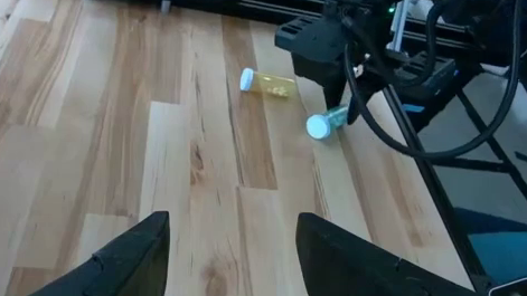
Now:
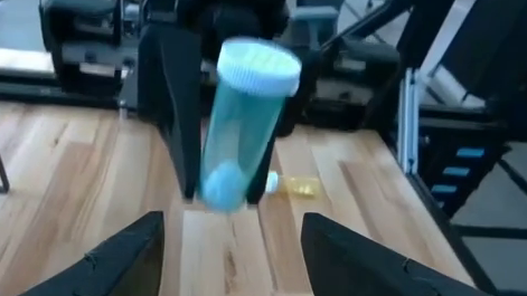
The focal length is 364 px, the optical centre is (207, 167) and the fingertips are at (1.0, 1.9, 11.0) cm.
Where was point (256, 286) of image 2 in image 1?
[222, 180]
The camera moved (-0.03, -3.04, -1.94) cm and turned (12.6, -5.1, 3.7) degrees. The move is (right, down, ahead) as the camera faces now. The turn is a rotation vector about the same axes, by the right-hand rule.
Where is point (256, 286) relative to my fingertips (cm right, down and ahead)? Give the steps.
In image 1: (222, 180)
Lens distortion: small
With the camera's turn undone = (222, 180) rotated by (-12.6, 5.1, -3.7) degrees = (259, 260)
Shift in y = 260 − 286 = -26 px
Pixels from centre = 260 − 167 = 93 px
Depth = (focal length × move down − pixels from centre × move ahead) ÷ shift = (364 × (-3.04) − 93 × (-1.94)) ÷ (-26) = (-1106.56 − (-180.42)) ÷ (-26) = -926.14 ÷ (-26) = 35.6 cm
Right of the camera = (x − centre x) × depth ÷ focal length = (256 − 207) × 35.6 ÷ 364 = 4.8 cm
Down from the camera = (y − centre y) × depth ÷ focal length = (286 − 167) × 35.6 ÷ 364 = 11.6 cm
From the fingertips = (right, down, depth) − fingertips = (4.8, 11.6, 35.6) − (1.0, 1.9, 11.0) = (3.8, 9.7, 24.6) cm
Would the fingertips close on that exact spot? no
